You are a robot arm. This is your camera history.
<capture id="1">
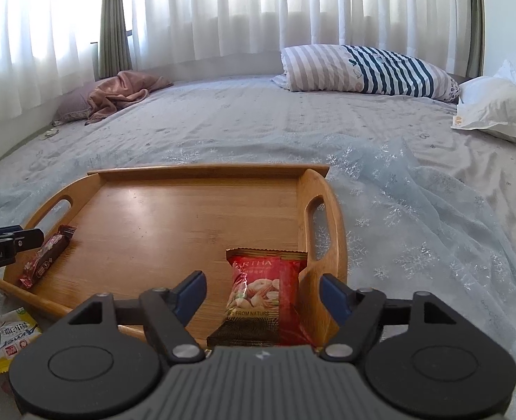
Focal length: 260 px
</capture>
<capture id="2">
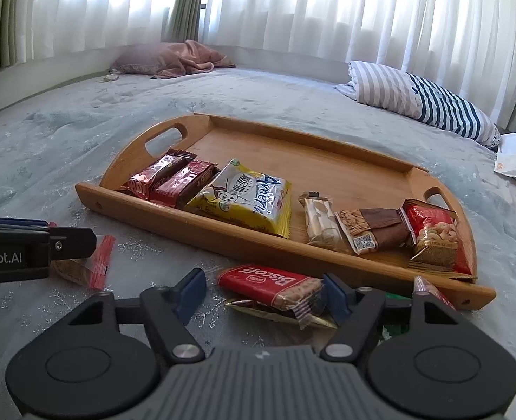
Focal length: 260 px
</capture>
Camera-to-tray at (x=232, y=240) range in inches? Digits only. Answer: 6.9
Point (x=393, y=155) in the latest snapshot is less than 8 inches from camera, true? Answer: No
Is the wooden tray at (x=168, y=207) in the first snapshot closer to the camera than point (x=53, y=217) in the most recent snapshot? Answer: No
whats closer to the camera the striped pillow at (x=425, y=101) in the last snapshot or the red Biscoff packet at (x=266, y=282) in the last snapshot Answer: red Biscoff packet
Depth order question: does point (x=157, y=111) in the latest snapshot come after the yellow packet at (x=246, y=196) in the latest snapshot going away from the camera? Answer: Yes
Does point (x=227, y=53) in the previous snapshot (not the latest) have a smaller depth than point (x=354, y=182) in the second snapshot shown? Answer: No
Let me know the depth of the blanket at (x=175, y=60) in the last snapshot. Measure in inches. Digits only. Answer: 37.2
